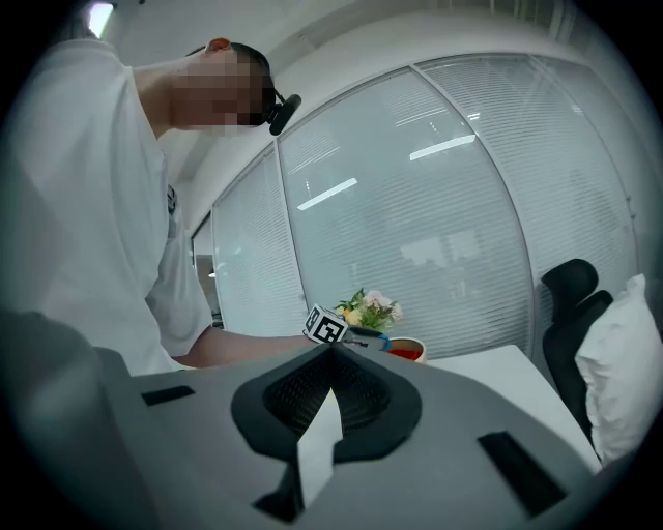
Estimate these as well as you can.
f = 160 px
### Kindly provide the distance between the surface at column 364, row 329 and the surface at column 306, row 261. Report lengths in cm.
Estimated: 54.3 centimetres.

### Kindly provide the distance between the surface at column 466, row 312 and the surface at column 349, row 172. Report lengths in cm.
Estimated: 83.2 centimetres.

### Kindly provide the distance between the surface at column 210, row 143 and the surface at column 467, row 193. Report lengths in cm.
Estimated: 300.4 centimetres.

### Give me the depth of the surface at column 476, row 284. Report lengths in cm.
Estimated at 48.6 centimetres.

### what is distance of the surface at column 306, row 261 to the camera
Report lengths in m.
It's 0.854 metres away.

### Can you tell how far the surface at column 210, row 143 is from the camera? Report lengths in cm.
160.0 centimetres, roughly.

